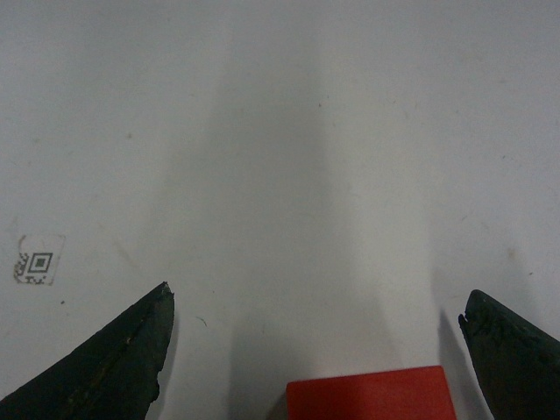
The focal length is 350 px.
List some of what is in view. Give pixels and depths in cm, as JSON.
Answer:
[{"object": "red magnetic block", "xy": [367, 395], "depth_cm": 8.0}]

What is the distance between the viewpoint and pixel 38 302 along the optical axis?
0.12 m

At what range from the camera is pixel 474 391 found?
10.1cm

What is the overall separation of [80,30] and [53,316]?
15.7cm

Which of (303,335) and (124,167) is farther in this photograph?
(124,167)

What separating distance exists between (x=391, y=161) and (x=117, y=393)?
4.76 inches

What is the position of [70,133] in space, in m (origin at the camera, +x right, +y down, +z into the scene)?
(-0.095, -0.034, 0.161)

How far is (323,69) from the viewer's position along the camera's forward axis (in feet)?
0.56

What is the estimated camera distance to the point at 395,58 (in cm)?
17.2

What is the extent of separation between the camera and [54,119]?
0.17 m

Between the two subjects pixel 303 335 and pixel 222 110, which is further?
pixel 222 110

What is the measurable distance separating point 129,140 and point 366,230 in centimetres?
10.9

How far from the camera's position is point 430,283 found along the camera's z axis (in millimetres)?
118

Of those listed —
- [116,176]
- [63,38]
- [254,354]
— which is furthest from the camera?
[63,38]

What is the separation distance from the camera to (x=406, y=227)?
0.13 metres

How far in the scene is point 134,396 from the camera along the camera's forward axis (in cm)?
7.8

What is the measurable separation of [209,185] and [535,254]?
123 mm

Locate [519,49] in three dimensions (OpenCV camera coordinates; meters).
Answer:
(0.117, -0.078, 0.171)
